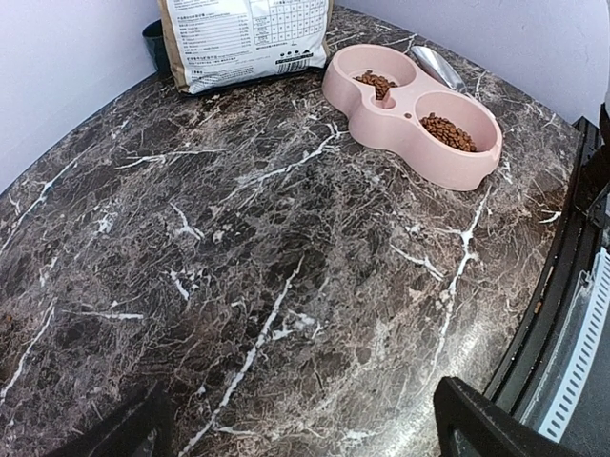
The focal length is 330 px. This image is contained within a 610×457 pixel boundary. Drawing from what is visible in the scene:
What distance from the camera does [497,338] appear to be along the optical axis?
294 millimetres

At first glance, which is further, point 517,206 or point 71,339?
point 517,206

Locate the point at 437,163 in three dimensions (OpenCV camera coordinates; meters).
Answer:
(0.172, -0.082, 0.373)

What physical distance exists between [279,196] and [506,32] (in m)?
0.61

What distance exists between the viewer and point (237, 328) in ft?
1.02

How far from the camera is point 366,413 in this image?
0.875ft

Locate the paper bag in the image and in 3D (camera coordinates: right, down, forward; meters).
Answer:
(247, 38), at (-0.071, -0.274, 0.410)

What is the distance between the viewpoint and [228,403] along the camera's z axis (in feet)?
0.90

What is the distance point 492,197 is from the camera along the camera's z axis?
38.3 cm

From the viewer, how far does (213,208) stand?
380 millimetres

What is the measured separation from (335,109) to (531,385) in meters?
0.45

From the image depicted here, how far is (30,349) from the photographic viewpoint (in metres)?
0.29

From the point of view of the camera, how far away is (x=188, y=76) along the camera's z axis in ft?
1.46

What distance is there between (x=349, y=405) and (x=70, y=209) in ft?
1.41

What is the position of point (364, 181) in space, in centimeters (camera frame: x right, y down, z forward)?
(8.3, -6.0, 39.6)

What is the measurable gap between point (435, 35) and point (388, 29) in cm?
13.4

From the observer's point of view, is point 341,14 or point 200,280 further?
point 341,14

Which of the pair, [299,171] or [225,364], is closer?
[225,364]
